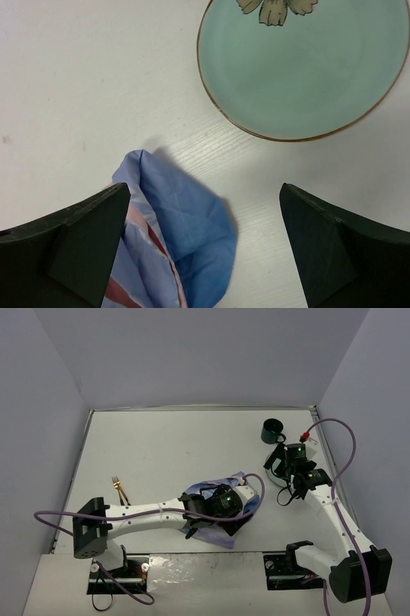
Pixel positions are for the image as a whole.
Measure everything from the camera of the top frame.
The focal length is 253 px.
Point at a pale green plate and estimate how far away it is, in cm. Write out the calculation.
Position in the image: (301, 71)
Opposite edges: (199, 70), (401, 70)
Size in the image = 401 - 199 = 202 px
Real size ≈ 19.0 cm
Distance = focal length · real size / size in the image = 253 · 19.0 / 202 = 23.8 cm
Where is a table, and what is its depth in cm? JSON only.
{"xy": [77, 77], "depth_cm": 35.0}
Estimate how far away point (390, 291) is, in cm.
6.2
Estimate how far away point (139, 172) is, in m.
0.28
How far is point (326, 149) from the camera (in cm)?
26.4
